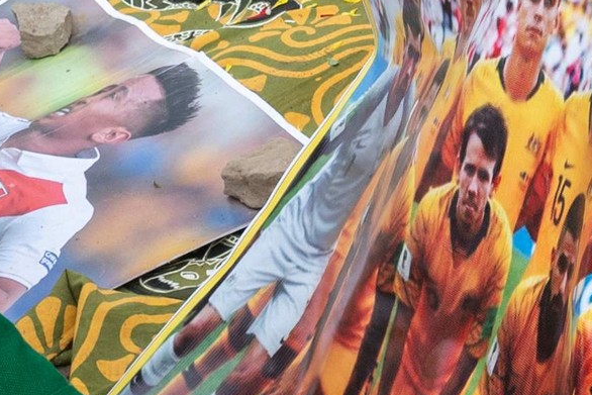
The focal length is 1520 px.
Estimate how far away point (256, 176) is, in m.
2.68
